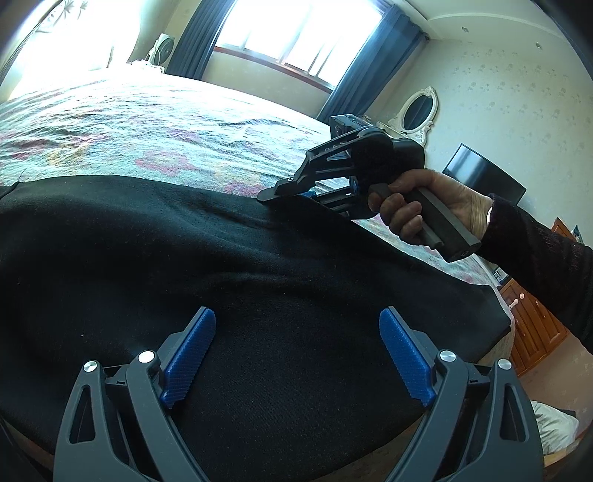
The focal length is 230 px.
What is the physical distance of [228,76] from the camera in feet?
7.45

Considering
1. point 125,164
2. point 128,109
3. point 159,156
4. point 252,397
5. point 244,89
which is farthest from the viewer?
point 244,89

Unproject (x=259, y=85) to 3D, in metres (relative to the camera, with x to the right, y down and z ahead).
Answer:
(-0.492, -2.196, 2.481)

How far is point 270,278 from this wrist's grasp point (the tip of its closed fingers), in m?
0.03

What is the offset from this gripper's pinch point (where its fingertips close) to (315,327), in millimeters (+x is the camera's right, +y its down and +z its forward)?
(12, 16, 8)

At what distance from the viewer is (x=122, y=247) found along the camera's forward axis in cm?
10.1

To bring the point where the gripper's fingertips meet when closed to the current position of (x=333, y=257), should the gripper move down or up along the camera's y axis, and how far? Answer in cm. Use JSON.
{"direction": "up", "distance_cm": 2.6}

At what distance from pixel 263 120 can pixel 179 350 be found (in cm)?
72.2

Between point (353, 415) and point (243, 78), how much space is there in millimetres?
3335

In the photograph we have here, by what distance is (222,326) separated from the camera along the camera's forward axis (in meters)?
0.11

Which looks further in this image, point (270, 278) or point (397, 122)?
point (397, 122)

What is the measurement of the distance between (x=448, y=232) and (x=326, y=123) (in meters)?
3.28

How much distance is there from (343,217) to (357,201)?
0.090 feet

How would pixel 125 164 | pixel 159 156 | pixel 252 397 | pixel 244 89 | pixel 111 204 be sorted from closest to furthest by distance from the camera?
pixel 252 397 → pixel 111 204 → pixel 125 164 → pixel 159 156 → pixel 244 89

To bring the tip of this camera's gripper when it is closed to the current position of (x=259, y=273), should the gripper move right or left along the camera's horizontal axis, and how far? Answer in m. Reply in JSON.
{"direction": "left", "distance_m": 0.024}

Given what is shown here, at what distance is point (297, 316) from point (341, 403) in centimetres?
6.2

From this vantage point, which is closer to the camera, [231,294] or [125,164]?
[231,294]

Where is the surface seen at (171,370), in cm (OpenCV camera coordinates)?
(-4.4, 4.3, 6.3)

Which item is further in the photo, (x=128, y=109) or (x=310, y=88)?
(x=310, y=88)

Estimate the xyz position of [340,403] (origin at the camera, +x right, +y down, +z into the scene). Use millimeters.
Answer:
(25, 86, 103)

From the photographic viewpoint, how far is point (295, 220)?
22.3 cm

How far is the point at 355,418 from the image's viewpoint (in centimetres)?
9.8

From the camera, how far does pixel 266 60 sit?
89.19 inches

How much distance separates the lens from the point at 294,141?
2.015 ft

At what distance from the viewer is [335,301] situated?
6.51 inches

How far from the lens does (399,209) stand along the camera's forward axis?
0.20 m

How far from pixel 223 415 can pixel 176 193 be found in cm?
15.9
